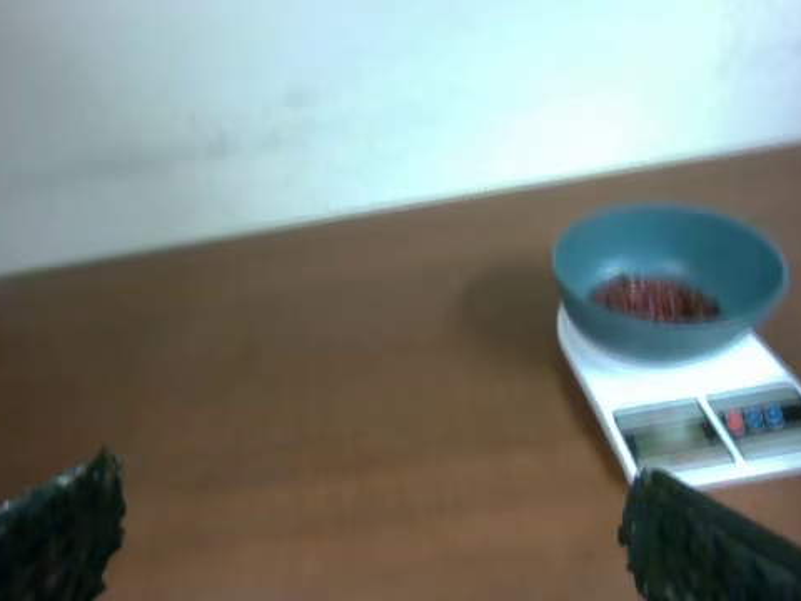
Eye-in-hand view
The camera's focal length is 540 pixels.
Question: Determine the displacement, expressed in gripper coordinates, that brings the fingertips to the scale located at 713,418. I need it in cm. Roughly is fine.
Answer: 25 centimetres to the right, 18 centimetres down, 25 centimetres forward

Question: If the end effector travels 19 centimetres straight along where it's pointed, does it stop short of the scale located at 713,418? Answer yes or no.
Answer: yes

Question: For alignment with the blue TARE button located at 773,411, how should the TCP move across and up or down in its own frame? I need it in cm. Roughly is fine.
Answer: 29 centimetres to the right, 18 centimetres down

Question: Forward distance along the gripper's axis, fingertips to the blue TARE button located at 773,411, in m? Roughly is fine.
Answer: around 0.25 metres

